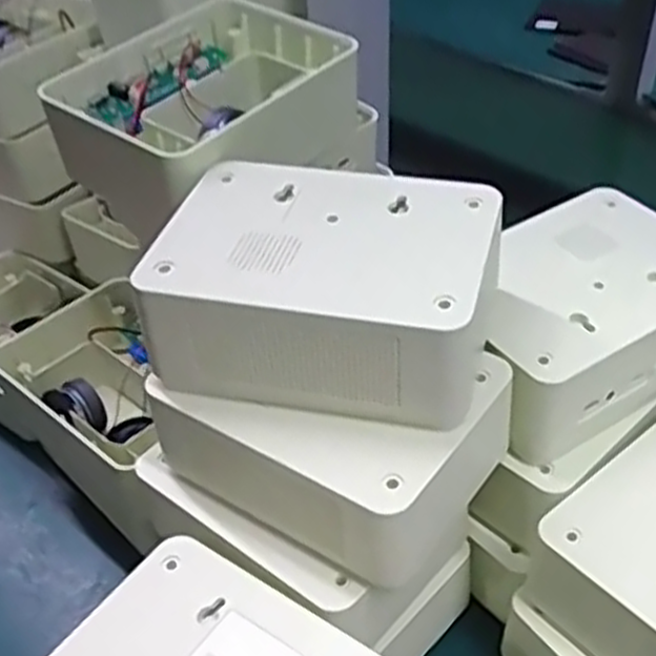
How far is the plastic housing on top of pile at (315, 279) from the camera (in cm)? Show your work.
Endpoints: (131, 286), (497, 286)
Real size ≈ 15.9 cm
Size in pixels = 497 − 131 = 366 px
Focal length ≈ 840 px
Depth = focal length × real size ÷ size in pixels = 840 × 15.9 ÷ 366 = 36.5 cm
